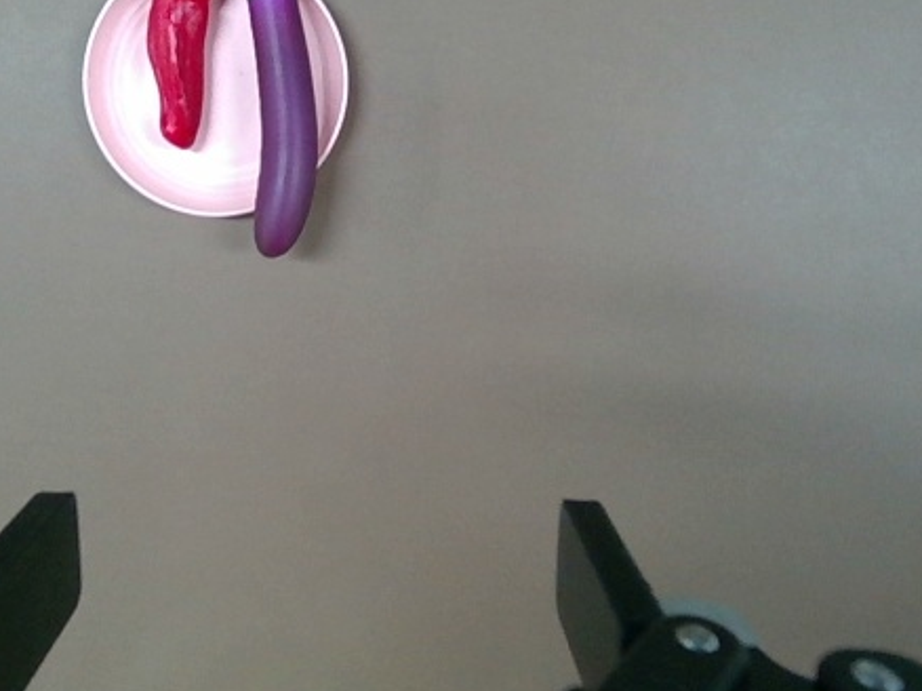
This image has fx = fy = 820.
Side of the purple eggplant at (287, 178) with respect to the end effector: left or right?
Left
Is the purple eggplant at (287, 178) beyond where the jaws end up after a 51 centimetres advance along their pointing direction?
Nope
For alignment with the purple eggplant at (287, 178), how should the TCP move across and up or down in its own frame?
4.8 centimetres to the left, 6.9 centimetres up
